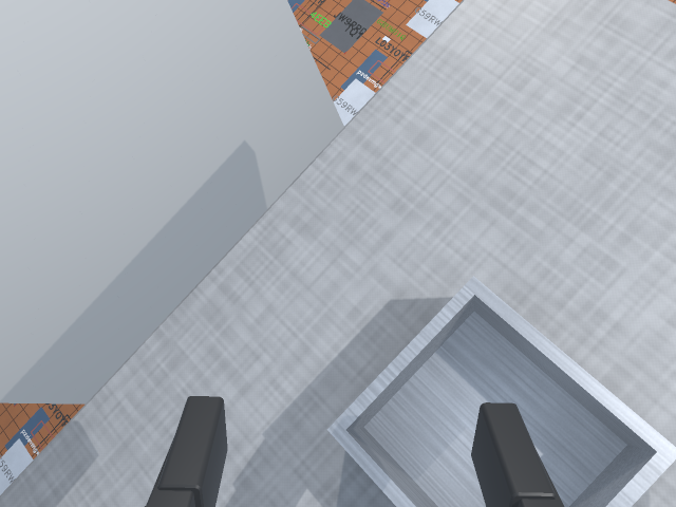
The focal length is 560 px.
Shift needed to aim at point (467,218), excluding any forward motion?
61 millimeters to the right, then 14 millimeters up

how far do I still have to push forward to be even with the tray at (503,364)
approximately 75 millimeters

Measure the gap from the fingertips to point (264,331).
approximately 124 millimeters

